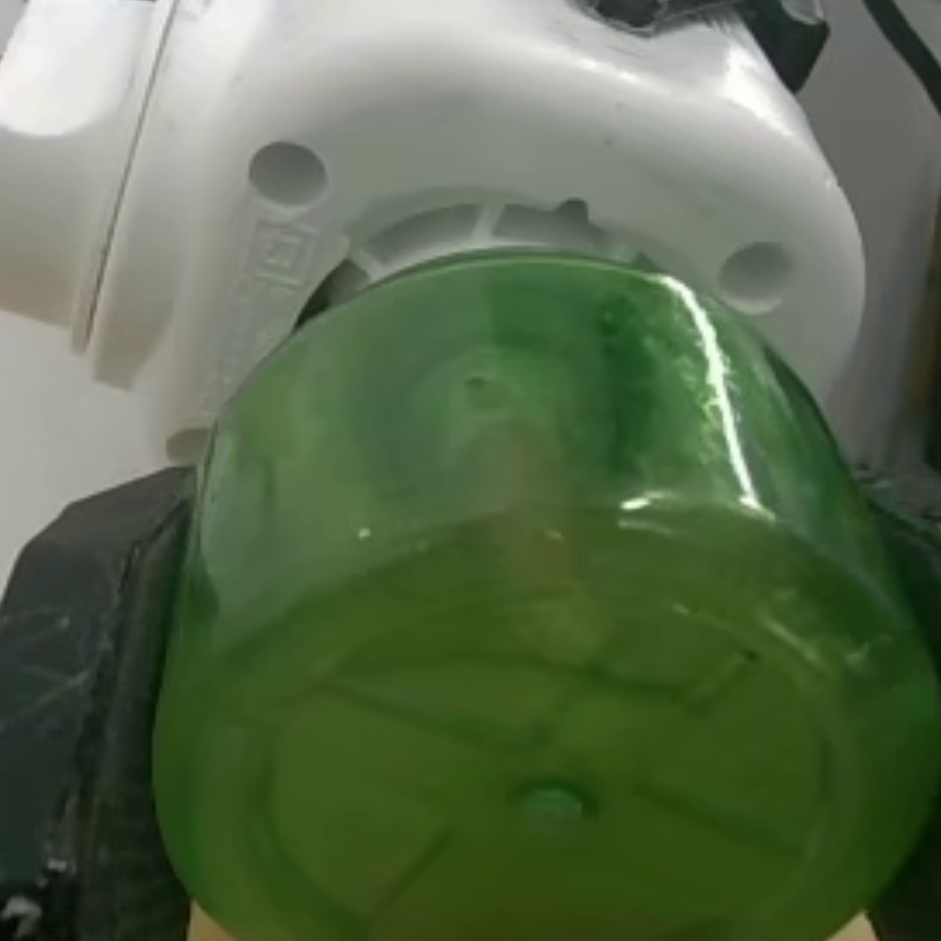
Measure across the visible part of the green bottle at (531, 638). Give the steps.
Physical size ≈ 3.9 cm
Edges: (171, 638), (918, 638)
Apparent size = 918 - 171 = 747 px
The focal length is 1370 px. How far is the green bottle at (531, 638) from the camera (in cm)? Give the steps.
Depth = focal length · physical size / apparent size = 1370 · 3.9 / 747 = 7.2 cm
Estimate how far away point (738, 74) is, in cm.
10.5
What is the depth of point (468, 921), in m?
0.076
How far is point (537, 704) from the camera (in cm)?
6.9
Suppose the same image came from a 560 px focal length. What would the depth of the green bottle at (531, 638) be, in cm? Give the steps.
Depth = focal length · physical size / apparent size = 560 · 3.9 / 747 = 2.9 cm
